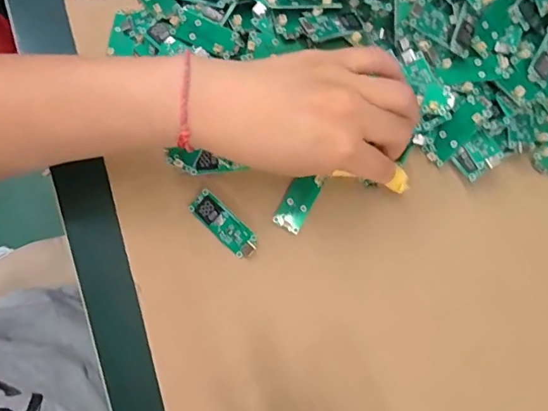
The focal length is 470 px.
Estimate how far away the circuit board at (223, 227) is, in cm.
30.7
